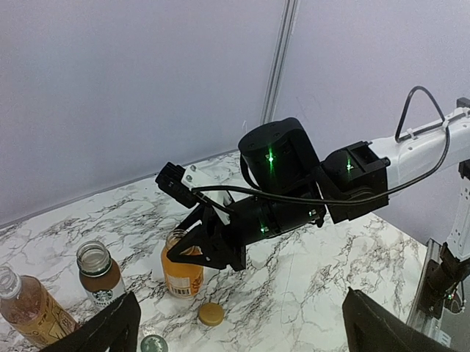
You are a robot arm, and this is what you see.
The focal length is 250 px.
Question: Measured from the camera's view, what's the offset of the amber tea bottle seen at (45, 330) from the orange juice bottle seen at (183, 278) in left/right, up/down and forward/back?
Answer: Left by 13.4 cm, down by 2.3 cm and back by 15.6 cm

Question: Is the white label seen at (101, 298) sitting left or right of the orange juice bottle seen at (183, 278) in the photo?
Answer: Left

